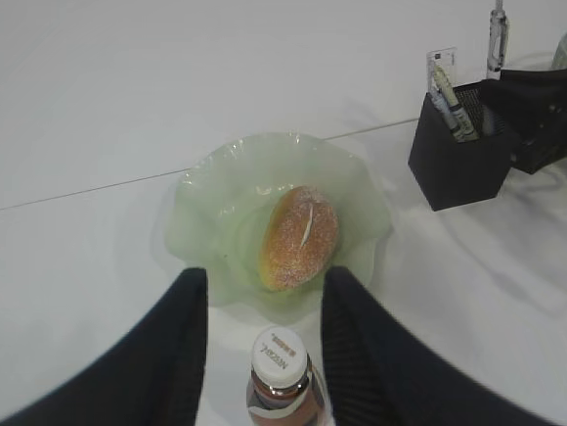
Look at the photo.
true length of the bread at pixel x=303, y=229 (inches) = 4.0
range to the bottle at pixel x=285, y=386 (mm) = 279
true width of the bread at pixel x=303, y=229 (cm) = 6.7
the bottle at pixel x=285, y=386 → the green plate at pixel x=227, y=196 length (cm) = 27.7
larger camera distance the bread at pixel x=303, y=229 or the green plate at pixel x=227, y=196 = green plate
